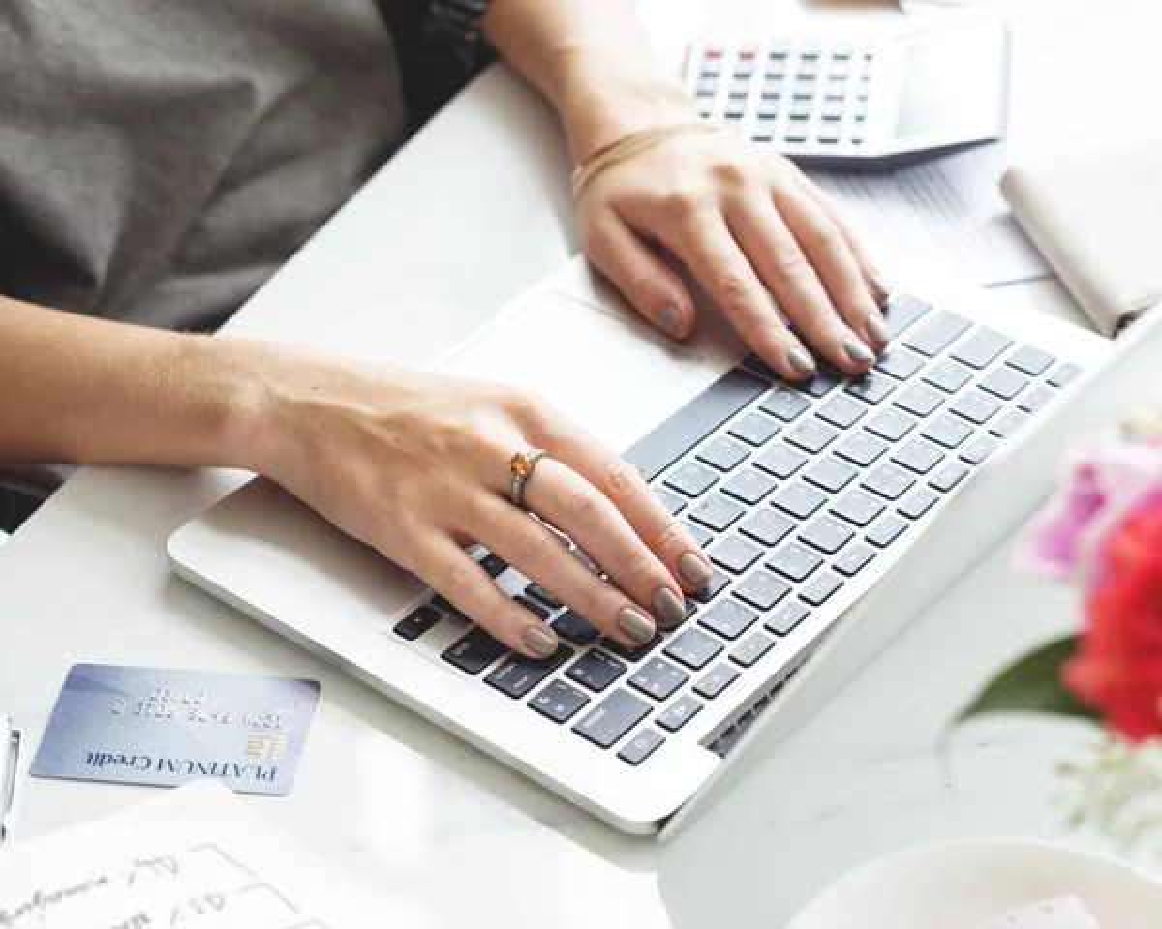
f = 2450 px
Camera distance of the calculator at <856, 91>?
Depth: 100.8 cm.
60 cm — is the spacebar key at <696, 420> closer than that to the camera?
No.
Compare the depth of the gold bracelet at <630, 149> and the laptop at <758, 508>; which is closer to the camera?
The nearer one is the laptop.
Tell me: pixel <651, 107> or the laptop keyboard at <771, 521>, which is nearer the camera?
Closer: the laptop keyboard at <771, 521>
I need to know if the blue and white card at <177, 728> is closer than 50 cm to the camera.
No.
